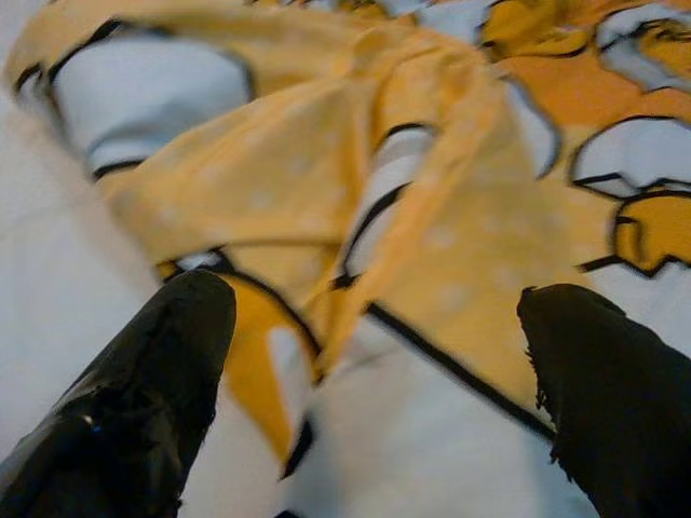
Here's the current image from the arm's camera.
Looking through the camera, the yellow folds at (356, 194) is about 21.5 cm away.
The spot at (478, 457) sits 13.7 cm from the camera.
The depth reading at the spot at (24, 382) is 21.5 cm.
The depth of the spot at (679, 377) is 6.6 cm.
